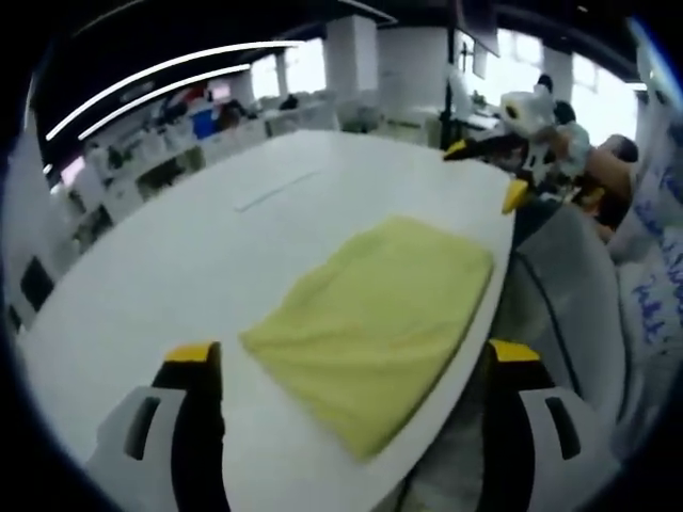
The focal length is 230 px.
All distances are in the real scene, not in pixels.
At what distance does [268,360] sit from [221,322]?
0.345 feet

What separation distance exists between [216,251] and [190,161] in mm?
2653

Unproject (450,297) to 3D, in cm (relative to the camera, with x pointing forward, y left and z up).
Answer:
(29.7, -14.3, -6.7)

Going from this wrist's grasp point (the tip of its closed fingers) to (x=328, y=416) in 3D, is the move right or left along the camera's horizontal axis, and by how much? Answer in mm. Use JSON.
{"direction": "left", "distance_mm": 21}

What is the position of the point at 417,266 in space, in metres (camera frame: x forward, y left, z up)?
(0.344, -0.105, -0.025)

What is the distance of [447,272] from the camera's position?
329 millimetres

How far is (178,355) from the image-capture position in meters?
0.067

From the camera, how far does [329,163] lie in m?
0.715

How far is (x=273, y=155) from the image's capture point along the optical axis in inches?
33.58

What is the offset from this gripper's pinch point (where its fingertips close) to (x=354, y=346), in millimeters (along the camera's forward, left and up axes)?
(128, -8, -63)

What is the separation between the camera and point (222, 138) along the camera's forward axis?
1.842 meters

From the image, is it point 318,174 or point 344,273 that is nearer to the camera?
point 344,273

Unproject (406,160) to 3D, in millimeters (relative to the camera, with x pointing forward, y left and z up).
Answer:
(714, -189, 305)

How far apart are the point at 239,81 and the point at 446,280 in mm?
6820

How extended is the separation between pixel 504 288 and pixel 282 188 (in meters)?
0.581

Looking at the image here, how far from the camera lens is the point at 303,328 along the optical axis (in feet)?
0.894

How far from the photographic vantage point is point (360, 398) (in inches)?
8.07

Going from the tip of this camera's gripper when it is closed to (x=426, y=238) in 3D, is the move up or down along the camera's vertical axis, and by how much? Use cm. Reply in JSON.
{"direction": "up", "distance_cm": 7.2}

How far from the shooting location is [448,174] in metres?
0.623

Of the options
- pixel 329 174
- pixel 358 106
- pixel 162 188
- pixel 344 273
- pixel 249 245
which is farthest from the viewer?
pixel 358 106

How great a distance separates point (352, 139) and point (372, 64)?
391.9 centimetres

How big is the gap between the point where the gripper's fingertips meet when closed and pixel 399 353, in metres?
0.150

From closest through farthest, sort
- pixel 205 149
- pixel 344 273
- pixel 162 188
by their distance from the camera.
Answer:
pixel 344 273, pixel 205 149, pixel 162 188

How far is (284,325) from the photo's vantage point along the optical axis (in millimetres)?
275

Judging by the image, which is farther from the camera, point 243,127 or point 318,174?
point 243,127

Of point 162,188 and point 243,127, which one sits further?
point 162,188

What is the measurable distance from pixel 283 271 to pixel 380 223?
208 mm
